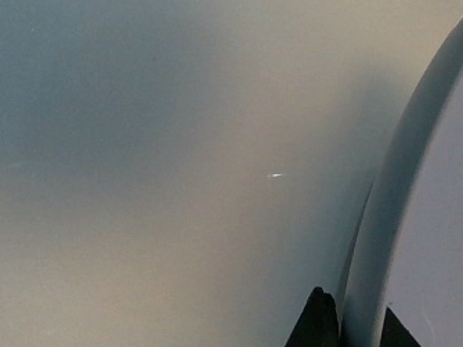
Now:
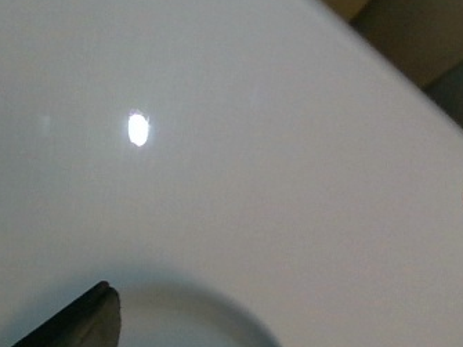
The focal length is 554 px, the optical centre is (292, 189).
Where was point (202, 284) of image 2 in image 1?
out of view
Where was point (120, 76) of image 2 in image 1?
out of view
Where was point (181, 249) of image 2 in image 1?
out of view
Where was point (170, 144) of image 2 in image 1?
out of view
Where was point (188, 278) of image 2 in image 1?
out of view
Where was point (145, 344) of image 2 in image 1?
out of view
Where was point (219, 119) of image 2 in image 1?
out of view
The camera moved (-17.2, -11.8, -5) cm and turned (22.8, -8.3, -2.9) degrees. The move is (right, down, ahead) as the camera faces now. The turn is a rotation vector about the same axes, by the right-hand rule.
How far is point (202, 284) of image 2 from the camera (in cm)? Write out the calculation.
Match in image 1: out of view, so can't triangulate
Depth ~ 37.5 cm
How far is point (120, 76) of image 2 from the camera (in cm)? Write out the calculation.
Match in image 1: out of view, so can't triangulate
Depth ~ 42.0 cm
